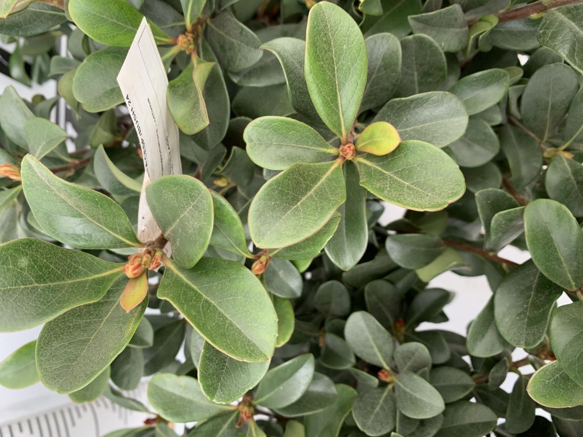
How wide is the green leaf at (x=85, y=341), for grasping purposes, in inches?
1.2 in
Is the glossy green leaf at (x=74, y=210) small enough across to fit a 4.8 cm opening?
yes
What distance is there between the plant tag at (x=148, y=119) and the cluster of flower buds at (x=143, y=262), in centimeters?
6.0 cm
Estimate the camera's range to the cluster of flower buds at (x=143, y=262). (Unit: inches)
10.5 in
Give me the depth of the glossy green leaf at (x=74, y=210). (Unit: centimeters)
25.7 cm
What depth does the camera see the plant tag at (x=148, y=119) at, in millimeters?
269 mm
